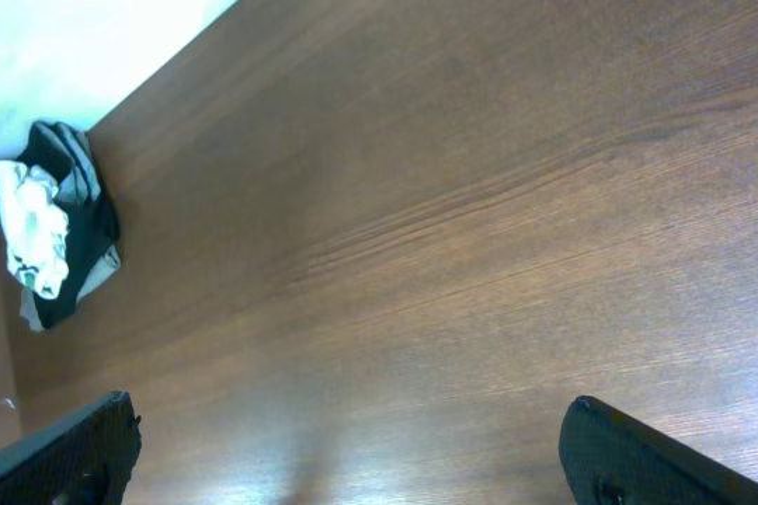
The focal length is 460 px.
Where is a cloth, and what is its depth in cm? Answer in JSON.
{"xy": [59, 152], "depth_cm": 76.5}
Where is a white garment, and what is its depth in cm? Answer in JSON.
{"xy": [34, 219], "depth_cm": 77.2}
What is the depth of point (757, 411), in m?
0.349
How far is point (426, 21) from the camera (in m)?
0.500
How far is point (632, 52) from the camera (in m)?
0.399
